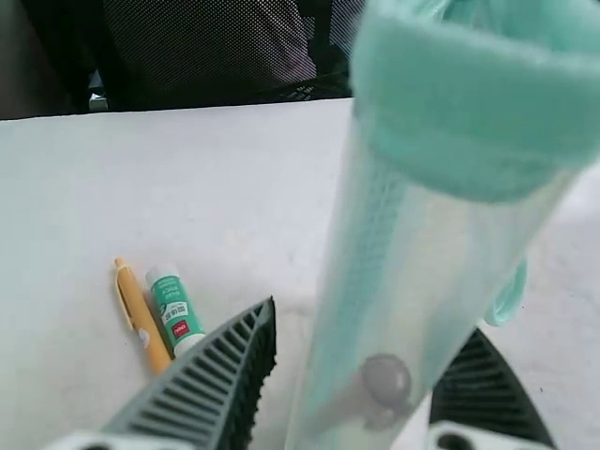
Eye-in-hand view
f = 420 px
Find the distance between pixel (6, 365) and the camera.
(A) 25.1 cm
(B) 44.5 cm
(A)

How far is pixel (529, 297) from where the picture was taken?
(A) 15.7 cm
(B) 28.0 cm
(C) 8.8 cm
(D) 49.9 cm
(B)

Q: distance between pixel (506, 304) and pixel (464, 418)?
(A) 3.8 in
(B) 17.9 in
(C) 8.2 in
(C)

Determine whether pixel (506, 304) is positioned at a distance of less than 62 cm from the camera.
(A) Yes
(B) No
(A)

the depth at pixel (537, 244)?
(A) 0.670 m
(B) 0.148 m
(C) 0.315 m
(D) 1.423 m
(C)

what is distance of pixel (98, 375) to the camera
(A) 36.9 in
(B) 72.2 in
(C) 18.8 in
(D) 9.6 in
(D)

